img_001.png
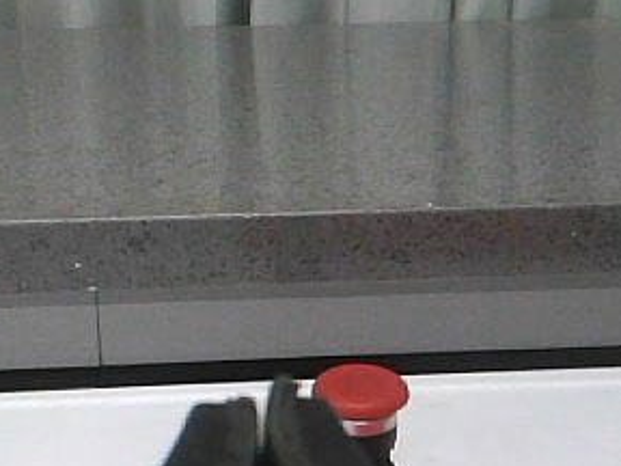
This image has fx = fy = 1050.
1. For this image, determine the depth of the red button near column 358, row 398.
From the lens, the red button near column 358, row 398 is about 411 mm away.
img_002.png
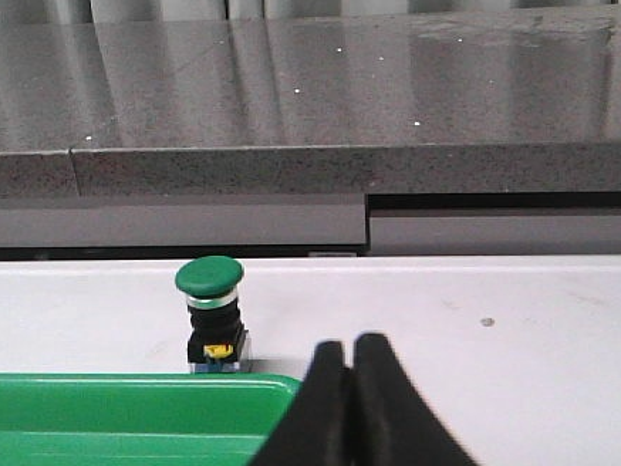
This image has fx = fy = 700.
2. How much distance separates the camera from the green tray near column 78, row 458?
From the lens, the green tray near column 78, row 458 is about 387 mm away.
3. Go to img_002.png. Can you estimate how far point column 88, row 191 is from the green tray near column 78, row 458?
A straight line from the green tray near column 78, row 458 to point column 88, row 191 would be 234 mm long.
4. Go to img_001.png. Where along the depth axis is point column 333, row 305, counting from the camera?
The distance from the camera to point column 333, row 305 is 580 mm.
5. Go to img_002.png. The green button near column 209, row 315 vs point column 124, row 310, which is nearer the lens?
Comparing the green button near column 209, row 315 with point column 124, row 310, the nearer to the camera is the green button near column 209, row 315.
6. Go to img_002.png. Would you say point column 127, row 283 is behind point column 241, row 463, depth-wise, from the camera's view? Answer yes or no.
yes
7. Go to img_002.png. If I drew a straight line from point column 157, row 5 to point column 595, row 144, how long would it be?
The 3D distance between point column 157, row 5 and point column 595, row 144 comes to 752 mm.
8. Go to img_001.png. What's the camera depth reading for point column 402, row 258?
Point column 402, row 258 has a depth from the camera of 560 mm.
